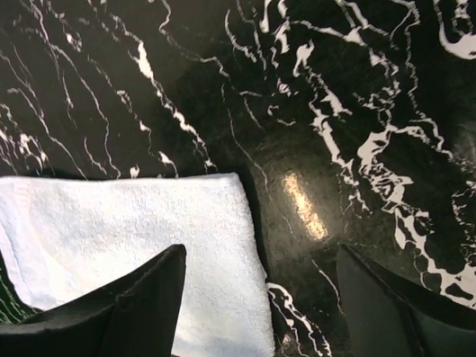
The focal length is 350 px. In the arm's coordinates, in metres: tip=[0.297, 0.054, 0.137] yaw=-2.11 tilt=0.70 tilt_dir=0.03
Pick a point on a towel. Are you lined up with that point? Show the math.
Towel: pixel (69, 236)
Going straight down, the gripper lands at: (333, 188)
Error right in the image: about -0.267 m
Error up in the image: about -0.069 m
Image right, in the arm's axes = (cos(yaw), sin(yaw)) = (cos(-2.11), sin(-2.11)) = (-0.513, -0.858)
Image up, in the arm's axes = (-sin(yaw), cos(yaw)) = (0.858, -0.513)
Move = error right * image right + error up * image up = -0.267 * (-0.513, -0.858) + (-0.069) * (0.858, -0.513) = (0.078, 0.264) m
Goal = tip + move = (0.297, 0.054) + (0.078, 0.264) = (0.375, 0.318) m
Length of the move = sqrt(0.078^2 + 0.264^2) = 0.275 m
Lined up (within 0.02 m)? 0.275 >= 0.02, so no
